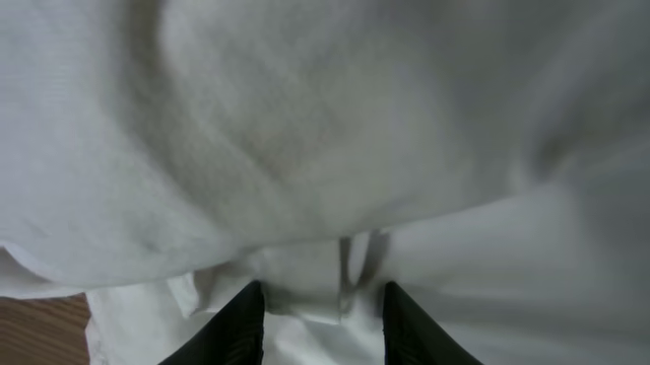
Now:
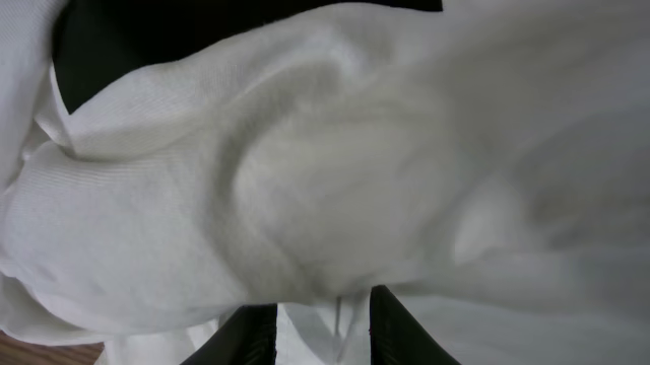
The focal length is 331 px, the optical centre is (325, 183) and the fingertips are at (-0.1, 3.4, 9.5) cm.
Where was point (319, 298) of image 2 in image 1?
[318, 236]
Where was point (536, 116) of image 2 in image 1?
out of view
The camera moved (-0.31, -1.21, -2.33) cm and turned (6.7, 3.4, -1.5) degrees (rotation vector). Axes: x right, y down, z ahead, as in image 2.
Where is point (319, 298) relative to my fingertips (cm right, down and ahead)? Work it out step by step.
In image 1: (318, 236)
Lens distortion: small
With the camera's turn undone = (318, 236) rotated by (-6.7, -3.4, 1.5) degrees = (296, 276)
Shift in x = 296 - 319 = -23 px
Pixels from centre = 296 - 325 = -29 px
Depth = (focal length · move right - pixels from centre · move ahead) / shift = (331 · (-0.31) - (-29) · (-2.33)) / (-23) = (-102.61 - 67.57) / (-23) = -170.18 / (-23) = 7.4 cm
Right of the camera = (x - centre x) · depth / focal length = (319 - 325) · 7.4 / 331 = -0.1 cm
Down from the camera = (y - centre y) · depth / focal length = (298 - 183) · 7.4 / 331 = 2.6 cm
From the fingertips = (right, down, depth) - fingertips = (-0.1, 2.6, 7.4) - (-0.1, 3.4, 9.5) = (0.0, -0.8, -2.1) cm
Would the fingertips close on that exact spot? maybe
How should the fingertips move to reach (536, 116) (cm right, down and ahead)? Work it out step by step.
In image 1: out of view, so can't triangulate
Depth by eye ≈ 7.9 cm
Right of the camera = (x - centre x) · depth / focal length = (536 - 325) · 7.9 / 331 = 5.0 cm
Down from the camera = (y - centre y) · depth / focal length = (116 - 183) · 7.9 / 331 = -1.6 cm
From the fingertips = (right, down, depth) - fingertips = (5.0, -1.6, 7.9) - (-0.1, 3.4, 9.5) = (5.1, -5.0, -1.6) cm
Would the fingertips close on that exact spot? no
